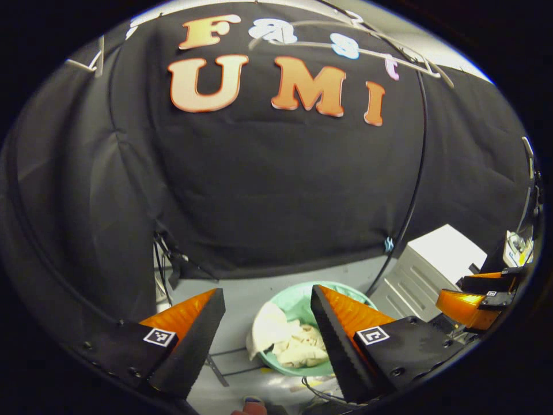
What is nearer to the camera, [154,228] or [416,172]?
[154,228]

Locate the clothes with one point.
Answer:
[290,340]

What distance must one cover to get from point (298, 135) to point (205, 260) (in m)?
0.901

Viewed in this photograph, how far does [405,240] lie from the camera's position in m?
0.990

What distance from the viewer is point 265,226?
37.57 inches

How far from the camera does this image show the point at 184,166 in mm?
698

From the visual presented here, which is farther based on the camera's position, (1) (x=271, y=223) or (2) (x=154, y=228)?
(1) (x=271, y=223)

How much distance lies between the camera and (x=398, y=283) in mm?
701

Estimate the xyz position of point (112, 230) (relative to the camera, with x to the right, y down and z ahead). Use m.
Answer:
(-0.614, 0.094, 0.480)

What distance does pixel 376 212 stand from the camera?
3.416ft

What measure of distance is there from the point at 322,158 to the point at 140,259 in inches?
38.29

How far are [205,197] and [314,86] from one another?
0.746 m

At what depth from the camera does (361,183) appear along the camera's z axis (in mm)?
901

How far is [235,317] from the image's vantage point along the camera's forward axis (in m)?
0.798

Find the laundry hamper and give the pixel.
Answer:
(296, 299)

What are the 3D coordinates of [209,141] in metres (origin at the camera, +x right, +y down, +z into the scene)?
(-0.263, -0.303, 0.663)

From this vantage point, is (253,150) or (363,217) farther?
(363,217)

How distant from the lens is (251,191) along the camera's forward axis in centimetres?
82.8

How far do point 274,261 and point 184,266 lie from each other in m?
0.556
